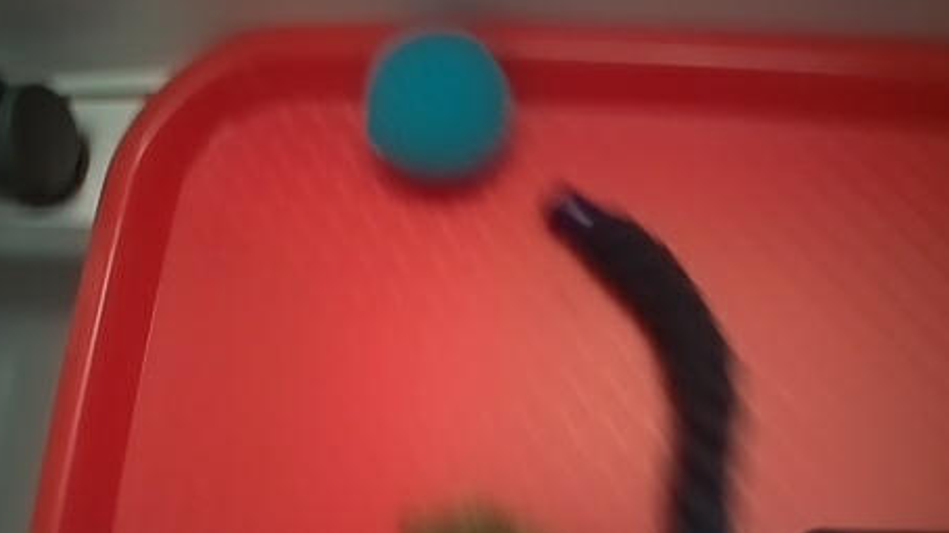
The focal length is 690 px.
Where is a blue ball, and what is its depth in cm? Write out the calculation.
Pixel: (440, 99)
Endpoints: (438, 32), (438, 182)
Size in the image = 182 - 32 = 150 px
Actual size: about 5.1 cm
Distance from the camera = focal length * actual size / size in the image = 690 * 5.1 / 150 = 23.5 cm
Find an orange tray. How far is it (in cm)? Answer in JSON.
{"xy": [318, 350], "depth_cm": 22.4}
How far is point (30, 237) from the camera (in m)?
0.267
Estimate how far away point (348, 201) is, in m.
0.233
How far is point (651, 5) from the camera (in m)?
0.224
